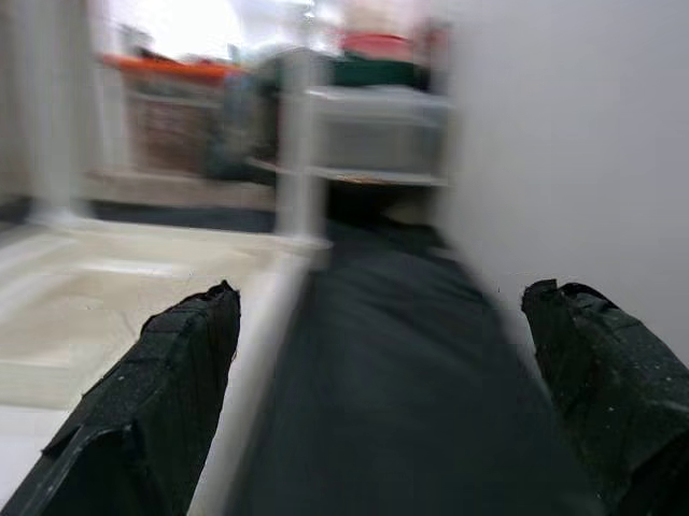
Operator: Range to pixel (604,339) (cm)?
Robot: 7.6 centimeters.
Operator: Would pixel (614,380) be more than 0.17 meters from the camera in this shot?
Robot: no
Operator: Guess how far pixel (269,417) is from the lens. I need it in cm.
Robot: The camera is 32.8 centimeters from pixel (269,417).
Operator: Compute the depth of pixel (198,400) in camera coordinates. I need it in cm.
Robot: Close to 7.9 centimeters.
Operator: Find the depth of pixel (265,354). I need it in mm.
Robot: Around 379 millimeters.
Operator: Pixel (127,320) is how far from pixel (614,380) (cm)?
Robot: Somewhere around 42.6 centimeters.
